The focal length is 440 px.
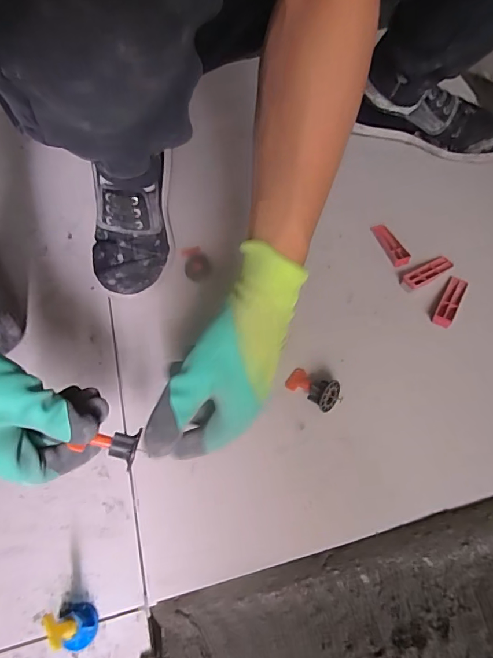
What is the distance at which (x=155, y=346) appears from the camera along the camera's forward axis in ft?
1.65

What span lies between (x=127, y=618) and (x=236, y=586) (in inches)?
3.76

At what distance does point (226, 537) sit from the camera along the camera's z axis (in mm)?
398

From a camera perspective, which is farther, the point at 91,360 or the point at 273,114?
the point at 91,360

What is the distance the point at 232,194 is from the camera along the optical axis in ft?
1.99

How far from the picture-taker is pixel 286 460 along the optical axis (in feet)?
1.42

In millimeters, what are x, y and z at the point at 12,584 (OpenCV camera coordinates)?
(-209, 229, 390)

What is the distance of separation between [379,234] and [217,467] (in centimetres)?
35.1

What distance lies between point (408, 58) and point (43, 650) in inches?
25.32

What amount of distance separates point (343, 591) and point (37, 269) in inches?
19.98

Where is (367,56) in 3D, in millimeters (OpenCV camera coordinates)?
(84, -189, 302)

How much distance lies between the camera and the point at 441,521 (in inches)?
15.19

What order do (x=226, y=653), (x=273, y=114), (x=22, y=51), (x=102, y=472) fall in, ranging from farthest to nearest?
1. (x=102, y=472)
2. (x=226, y=653)
3. (x=273, y=114)
4. (x=22, y=51)

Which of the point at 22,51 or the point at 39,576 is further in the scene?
the point at 39,576

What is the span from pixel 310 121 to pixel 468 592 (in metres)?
0.40

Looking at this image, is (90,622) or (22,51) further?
(90,622)

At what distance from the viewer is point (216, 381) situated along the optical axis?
0.986 ft

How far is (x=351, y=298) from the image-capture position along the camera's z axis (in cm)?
51.4

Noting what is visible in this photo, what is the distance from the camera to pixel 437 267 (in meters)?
0.52

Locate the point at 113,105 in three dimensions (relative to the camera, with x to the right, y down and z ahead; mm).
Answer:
(-59, -99, 191)

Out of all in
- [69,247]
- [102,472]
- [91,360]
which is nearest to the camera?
[102,472]

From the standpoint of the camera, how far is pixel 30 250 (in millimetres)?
591

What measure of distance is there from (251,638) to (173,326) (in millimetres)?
313
